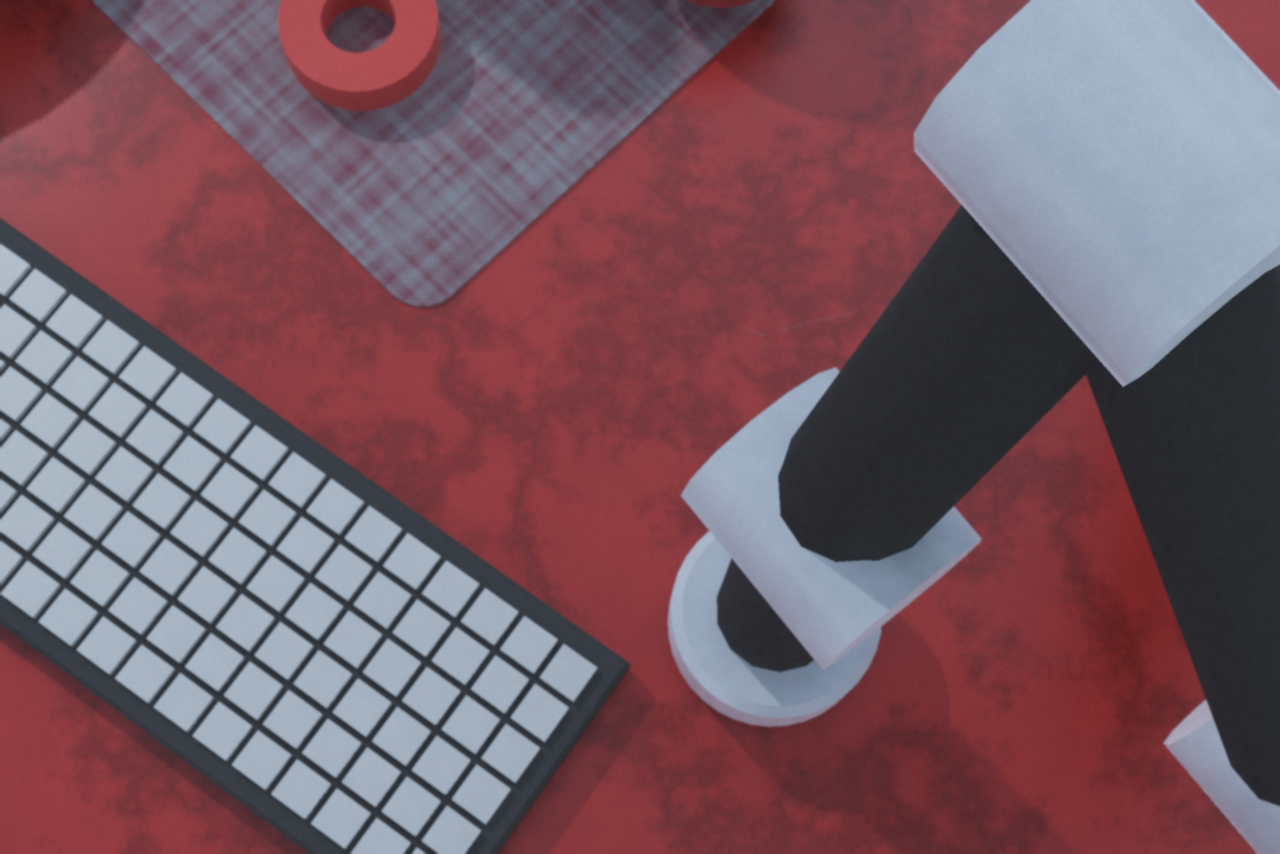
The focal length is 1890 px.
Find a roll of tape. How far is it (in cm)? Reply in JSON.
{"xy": [365, 70], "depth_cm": 79.7}
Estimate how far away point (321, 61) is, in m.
0.80
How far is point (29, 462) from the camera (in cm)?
75.1
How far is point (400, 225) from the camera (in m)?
0.80
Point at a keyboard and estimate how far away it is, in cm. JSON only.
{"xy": [265, 592], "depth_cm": 74.0}
